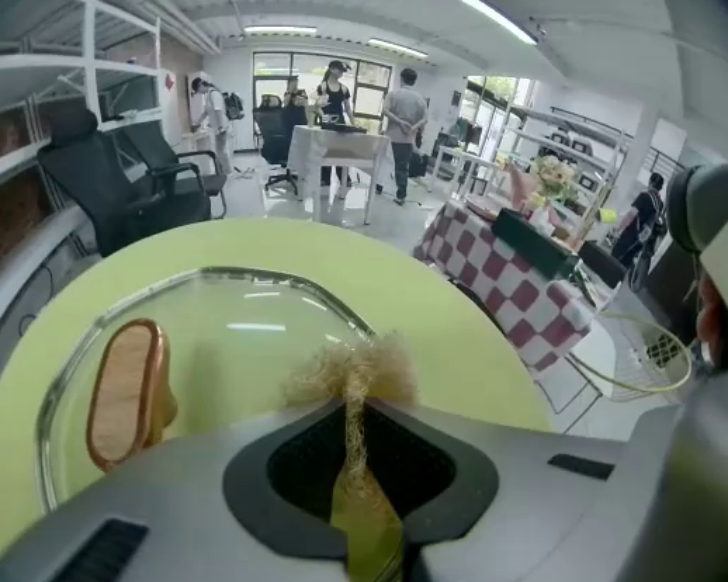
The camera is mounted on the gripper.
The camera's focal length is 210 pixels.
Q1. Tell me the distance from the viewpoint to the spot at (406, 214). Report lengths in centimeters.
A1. The depth is 238.7 cm.

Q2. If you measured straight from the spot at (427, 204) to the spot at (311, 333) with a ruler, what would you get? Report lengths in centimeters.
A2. It's about 305.7 cm.

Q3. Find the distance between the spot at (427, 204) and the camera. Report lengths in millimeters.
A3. Depth: 2807 mm.

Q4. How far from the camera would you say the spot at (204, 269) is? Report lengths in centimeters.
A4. The camera is 19.7 cm from the spot at (204, 269).

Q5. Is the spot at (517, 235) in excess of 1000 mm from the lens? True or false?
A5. false

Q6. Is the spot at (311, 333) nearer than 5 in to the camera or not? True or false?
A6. false

